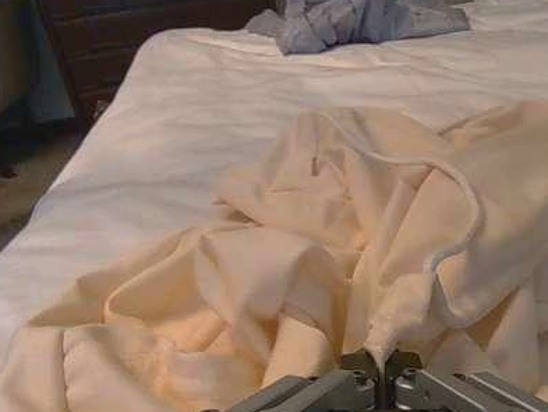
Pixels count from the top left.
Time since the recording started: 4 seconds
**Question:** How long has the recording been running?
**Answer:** 4 seconds

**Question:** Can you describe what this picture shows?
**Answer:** A robot gripper is at the edge of a bed with a white cover, holding or touching a crumpled cream-coloured cloth, with a greyish cloth lying further back.

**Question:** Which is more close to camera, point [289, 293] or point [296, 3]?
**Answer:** point [289, 293]

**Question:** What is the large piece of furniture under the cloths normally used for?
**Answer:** Sleeping or resting on

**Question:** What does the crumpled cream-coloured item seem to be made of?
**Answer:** It seems to be made of soft fabric.

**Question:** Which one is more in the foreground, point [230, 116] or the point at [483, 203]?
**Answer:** point at [483, 203]

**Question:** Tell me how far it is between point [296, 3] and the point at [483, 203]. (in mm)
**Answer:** 1086

